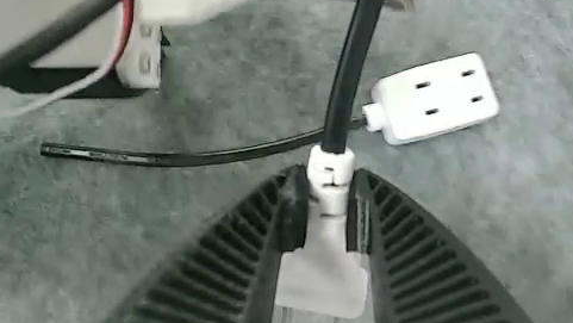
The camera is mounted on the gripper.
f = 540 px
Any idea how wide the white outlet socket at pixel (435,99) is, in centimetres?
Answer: 3.1 centimeters
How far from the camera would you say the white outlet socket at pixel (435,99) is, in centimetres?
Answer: 22.9 centimeters
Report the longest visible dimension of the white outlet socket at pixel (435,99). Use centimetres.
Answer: 5.7 centimeters
